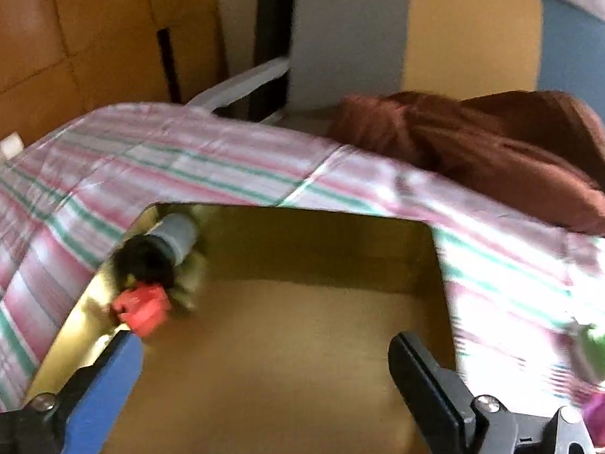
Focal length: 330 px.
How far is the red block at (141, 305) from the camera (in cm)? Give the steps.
Physical span ≈ 4.3 cm
Edge pixels: (128, 289), (159, 326)
Span in pixels = sqrt((159 - 128)^2 + (326 - 289)^2) = 48 px
Distance = focal length * physical span / span in pixels = 330 * 4.3 / 48 = 29.6 cm
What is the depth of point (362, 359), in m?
0.236
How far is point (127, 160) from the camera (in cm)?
52.0
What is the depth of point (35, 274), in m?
0.339
